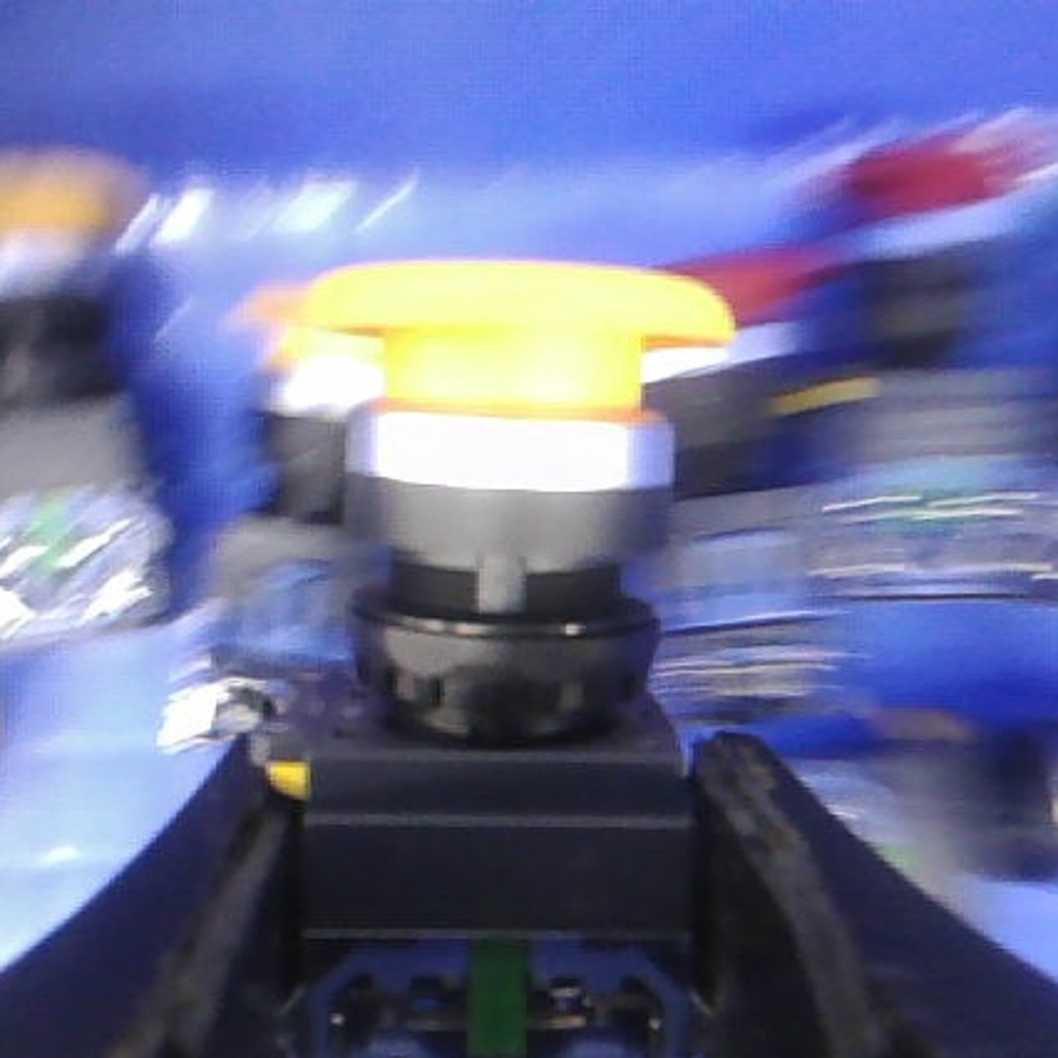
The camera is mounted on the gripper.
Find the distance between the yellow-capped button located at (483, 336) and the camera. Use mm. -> 100 mm
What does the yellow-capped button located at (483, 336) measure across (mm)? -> 13 mm
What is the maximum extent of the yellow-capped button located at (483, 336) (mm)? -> 30 mm
